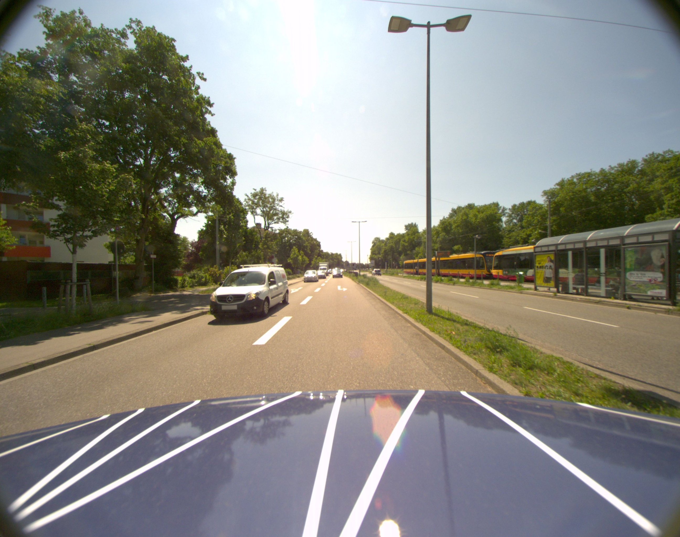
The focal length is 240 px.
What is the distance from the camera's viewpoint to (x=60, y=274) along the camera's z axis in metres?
14.6

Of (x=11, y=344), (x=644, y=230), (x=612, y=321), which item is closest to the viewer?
(x=11, y=344)

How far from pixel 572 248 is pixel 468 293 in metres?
5.30

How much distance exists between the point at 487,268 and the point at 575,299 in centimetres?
1864

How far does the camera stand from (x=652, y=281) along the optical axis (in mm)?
8395

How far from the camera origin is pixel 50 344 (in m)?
5.63

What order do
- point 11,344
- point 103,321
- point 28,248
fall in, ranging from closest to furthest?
point 11,344
point 103,321
point 28,248

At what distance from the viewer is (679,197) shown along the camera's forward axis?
26013 millimetres

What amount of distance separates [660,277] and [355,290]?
43.9 ft

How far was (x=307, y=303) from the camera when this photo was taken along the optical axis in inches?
469

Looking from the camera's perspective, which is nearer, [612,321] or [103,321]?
[612,321]

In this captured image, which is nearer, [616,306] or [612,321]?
[612,321]

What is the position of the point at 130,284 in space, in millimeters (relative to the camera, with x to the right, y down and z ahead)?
(-15249, 972, 17279)

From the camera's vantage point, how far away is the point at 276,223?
4069 cm

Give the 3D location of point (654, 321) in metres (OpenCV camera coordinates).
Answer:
(9.52, 1.52, 7.26)

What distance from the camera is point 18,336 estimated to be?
19.7ft

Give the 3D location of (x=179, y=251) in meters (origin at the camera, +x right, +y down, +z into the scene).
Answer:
(-13.01, -1.61, 19.21)

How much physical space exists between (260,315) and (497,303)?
33.3 feet

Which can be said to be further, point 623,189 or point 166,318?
point 623,189

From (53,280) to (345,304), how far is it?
17881 millimetres

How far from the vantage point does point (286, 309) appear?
10268 mm

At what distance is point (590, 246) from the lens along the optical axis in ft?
34.3

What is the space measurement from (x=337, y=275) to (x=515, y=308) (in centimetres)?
3335
